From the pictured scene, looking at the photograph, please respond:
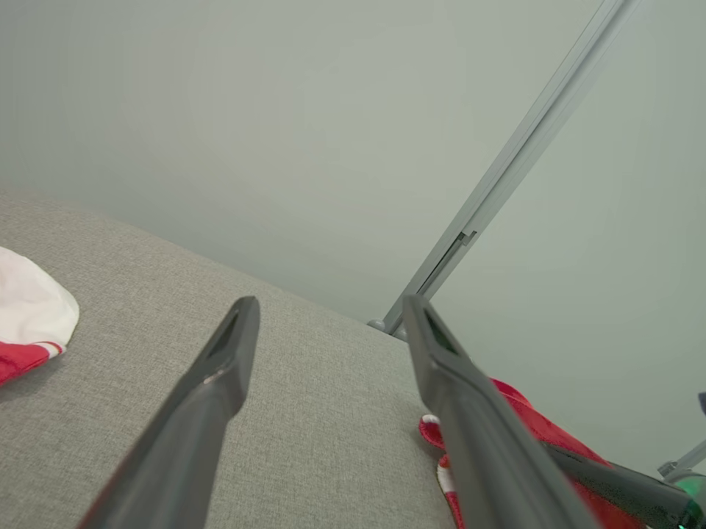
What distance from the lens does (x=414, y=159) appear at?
65.0cm

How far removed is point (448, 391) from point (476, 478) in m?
0.017

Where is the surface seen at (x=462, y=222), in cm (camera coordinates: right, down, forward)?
(20.9, -7.9, 70.7)

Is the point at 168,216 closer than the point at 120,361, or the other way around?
the point at 120,361

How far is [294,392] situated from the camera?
0.922ft

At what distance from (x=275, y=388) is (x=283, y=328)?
3.52 inches

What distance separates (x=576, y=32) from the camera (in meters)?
0.582

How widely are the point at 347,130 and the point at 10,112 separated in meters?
0.565

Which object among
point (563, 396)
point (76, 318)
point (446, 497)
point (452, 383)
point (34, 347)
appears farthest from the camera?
point (563, 396)

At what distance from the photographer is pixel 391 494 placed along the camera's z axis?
0.244 meters

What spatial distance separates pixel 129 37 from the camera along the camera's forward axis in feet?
1.778

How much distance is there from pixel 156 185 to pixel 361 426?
0.572 metres

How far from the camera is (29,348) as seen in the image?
0.575 feet

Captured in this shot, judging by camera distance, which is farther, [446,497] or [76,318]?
[446,497]

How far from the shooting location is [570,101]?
0.627 m

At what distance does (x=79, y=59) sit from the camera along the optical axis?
546 millimetres

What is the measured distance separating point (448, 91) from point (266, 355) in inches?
20.73

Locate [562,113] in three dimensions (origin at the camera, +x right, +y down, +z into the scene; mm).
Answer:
(359, -260, 635)

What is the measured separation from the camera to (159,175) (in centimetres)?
63.0

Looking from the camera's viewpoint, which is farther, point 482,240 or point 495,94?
point 482,240

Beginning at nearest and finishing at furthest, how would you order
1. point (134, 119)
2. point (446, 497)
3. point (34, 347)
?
point (34, 347), point (446, 497), point (134, 119)

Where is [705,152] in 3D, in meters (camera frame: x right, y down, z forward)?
(0.655, -0.210, 0.671)

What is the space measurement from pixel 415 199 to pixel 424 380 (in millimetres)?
625
